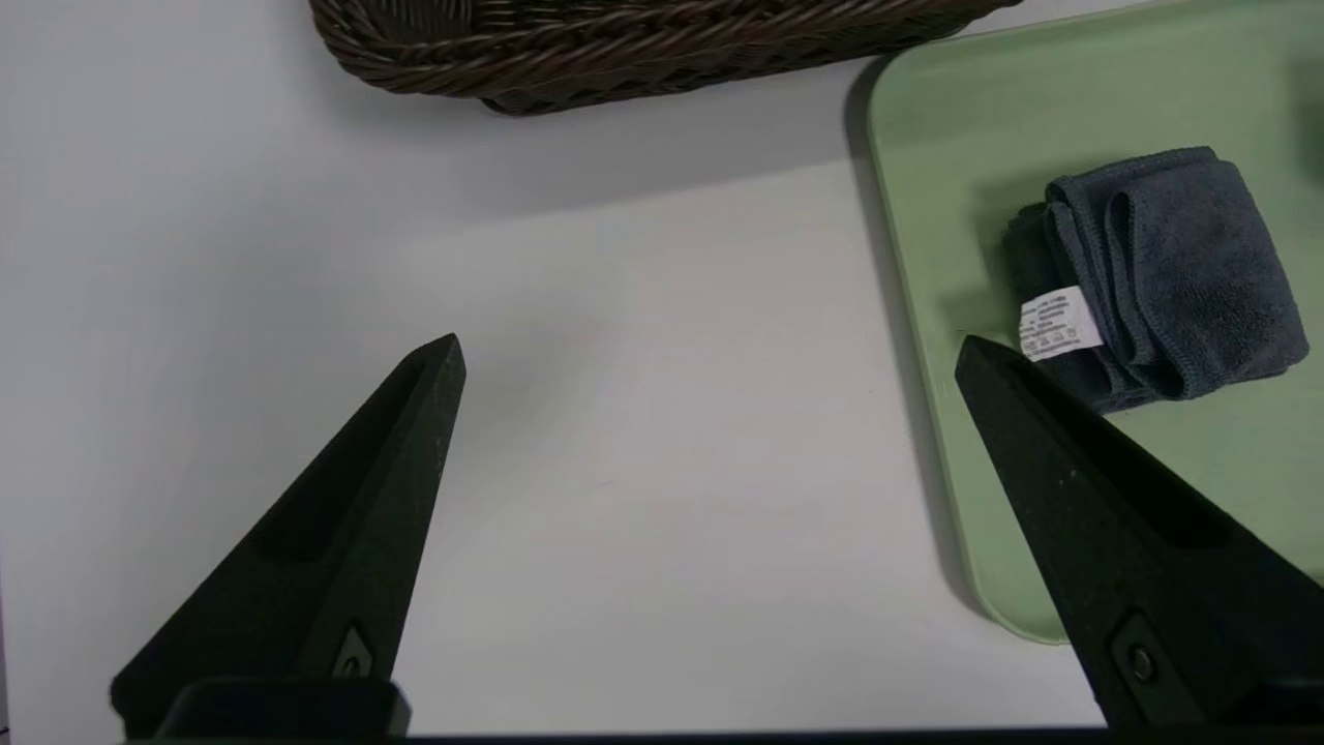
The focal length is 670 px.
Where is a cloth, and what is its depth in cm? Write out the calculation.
Position in the image: (1164, 274)
Edge pixels: (1020, 316), (1274, 248)
Size in the image = sqrt((1274 - 1020)^2 + (316 - 248)^2) = 263 px
True size: about 10.1 cm
Depth = focal length * true size / size in the image = 670 * 10.1 / 263 = 25.7 cm
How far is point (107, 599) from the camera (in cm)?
29.9
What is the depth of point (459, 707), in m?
0.29
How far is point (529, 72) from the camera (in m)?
0.22
